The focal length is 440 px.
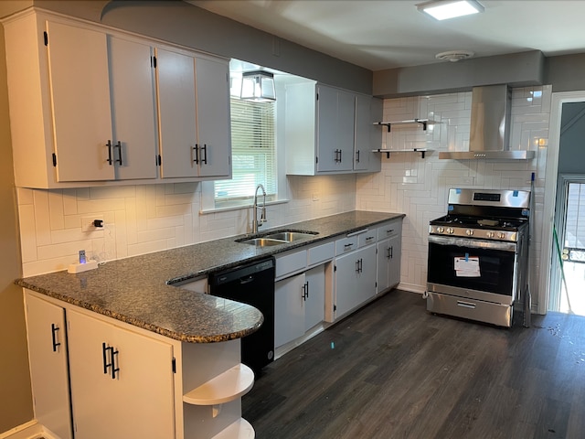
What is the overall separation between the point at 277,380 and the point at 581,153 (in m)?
5.06

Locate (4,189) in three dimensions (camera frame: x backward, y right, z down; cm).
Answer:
(-233, -154, -16)

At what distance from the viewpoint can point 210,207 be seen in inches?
136

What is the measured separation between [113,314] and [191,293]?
0.39 m

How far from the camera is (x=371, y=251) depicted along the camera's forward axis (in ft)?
14.8

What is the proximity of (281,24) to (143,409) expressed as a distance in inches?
101

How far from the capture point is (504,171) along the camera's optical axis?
4.53 meters

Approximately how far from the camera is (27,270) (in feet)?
7.93

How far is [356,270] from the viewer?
4.24 m

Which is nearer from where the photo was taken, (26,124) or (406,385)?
(26,124)

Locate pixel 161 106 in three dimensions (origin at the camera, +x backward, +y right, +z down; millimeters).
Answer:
(-2643, -793, -683)

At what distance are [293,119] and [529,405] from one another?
2.94 m

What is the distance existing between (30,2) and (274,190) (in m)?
2.48

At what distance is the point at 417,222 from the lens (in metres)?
5.09

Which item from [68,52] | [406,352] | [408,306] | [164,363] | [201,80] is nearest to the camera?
[164,363]

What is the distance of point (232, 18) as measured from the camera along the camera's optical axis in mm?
2986

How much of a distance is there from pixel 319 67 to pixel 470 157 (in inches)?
67.6

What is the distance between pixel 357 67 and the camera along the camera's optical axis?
4.55 metres

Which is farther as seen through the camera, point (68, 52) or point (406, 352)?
point (406, 352)

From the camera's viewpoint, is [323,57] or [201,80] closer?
[201,80]

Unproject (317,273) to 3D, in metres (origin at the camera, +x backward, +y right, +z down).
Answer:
(-3.75, 0.22, 0.47)

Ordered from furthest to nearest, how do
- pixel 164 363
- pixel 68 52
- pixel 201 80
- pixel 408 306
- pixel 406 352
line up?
pixel 408 306 → pixel 406 352 → pixel 201 80 → pixel 68 52 → pixel 164 363

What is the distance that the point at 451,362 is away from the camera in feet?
11.2
